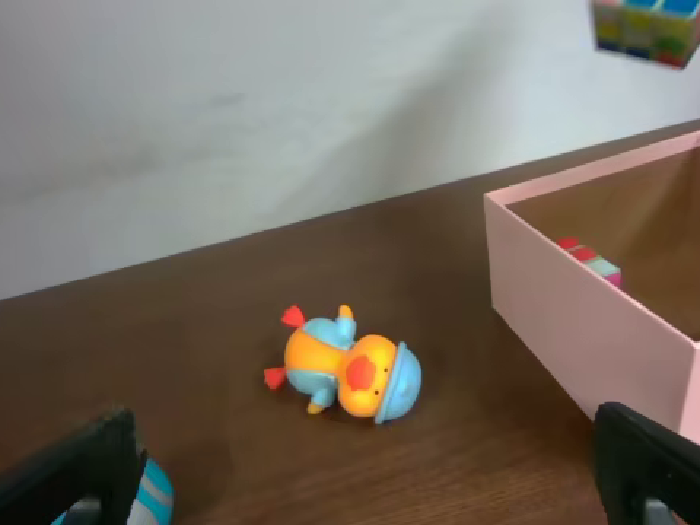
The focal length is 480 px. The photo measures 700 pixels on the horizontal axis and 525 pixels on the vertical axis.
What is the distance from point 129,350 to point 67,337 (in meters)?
0.096

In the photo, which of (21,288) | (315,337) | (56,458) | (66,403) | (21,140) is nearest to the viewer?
(56,458)

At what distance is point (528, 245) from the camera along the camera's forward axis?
0.949ft

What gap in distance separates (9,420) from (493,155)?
59.2cm

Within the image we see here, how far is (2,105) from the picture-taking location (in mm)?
519

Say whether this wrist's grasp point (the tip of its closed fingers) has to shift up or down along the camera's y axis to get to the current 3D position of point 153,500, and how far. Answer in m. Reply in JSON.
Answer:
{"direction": "down", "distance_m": 0.094}

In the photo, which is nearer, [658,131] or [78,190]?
[78,190]

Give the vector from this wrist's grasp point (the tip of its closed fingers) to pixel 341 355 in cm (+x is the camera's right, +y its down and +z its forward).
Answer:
(-0.8, 2.6, 21.5)

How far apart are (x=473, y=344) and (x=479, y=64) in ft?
1.233

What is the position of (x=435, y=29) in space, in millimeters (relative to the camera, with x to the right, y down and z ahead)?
(100, -270, 544)

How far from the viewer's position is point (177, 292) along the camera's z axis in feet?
1.744

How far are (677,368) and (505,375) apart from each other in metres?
0.140

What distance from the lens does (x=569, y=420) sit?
27.9 cm

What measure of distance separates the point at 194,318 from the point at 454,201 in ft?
1.072

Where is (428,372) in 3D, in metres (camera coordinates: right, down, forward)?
(0.057, 0.080, 0.340)

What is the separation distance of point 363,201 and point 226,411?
0.353 metres

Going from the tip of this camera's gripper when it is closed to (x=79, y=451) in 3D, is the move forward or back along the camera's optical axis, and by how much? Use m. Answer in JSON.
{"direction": "back", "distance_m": 0.017}

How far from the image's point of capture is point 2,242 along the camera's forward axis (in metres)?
0.585

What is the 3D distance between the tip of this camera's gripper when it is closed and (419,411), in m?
0.230

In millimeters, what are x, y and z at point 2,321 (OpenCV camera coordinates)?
(-402, 69, 562)

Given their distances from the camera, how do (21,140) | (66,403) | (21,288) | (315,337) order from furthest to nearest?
(21,288) > (21,140) > (66,403) > (315,337)

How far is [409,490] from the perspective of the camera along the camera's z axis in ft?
0.868

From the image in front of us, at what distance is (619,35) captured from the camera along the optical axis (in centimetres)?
27.0

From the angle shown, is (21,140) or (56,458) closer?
(56,458)

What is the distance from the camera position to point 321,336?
0.321 metres

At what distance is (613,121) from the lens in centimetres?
62.8

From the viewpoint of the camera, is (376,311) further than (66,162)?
No
